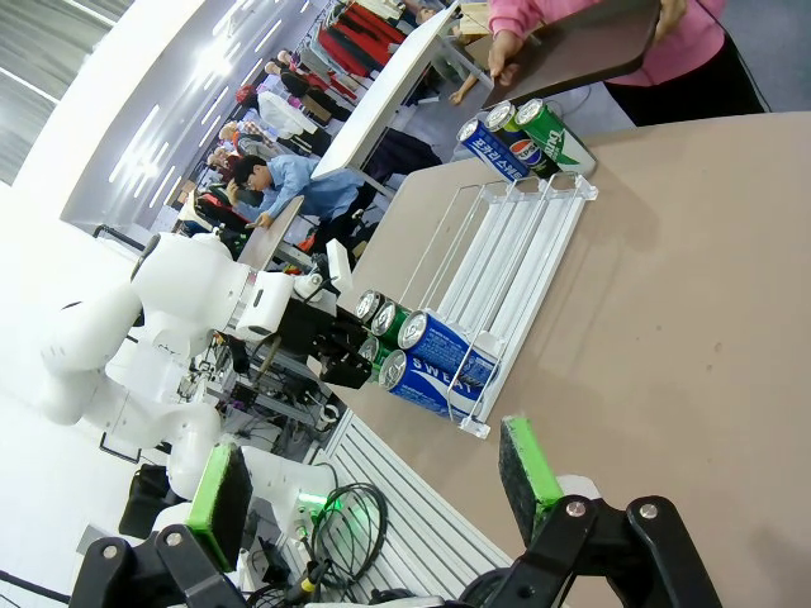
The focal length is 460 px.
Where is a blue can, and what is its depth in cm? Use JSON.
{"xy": [423, 336], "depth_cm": 53.1}
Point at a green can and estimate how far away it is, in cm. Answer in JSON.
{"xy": [387, 323], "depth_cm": 61.2}
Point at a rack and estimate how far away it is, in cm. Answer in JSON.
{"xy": [485, 291], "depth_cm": 69.9}
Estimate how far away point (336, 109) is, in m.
5.108
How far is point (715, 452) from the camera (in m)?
0.328
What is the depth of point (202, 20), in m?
3.729
